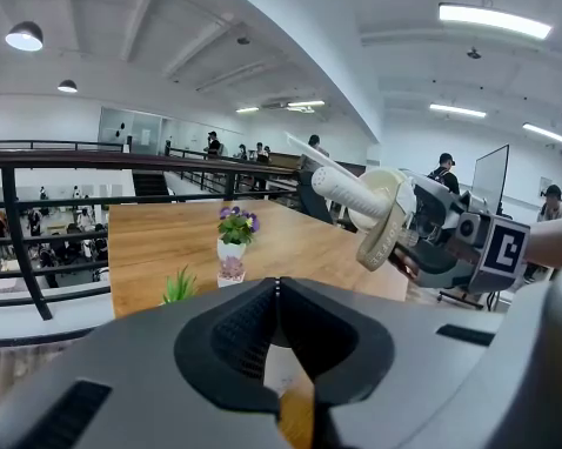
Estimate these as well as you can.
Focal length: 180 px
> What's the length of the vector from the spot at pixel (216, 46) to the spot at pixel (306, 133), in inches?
It comes to 138.2 inches.
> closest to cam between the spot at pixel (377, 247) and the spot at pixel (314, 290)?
The spot at pixel (314, 290) is nearer.
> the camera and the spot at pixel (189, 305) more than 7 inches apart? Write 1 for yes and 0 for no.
0
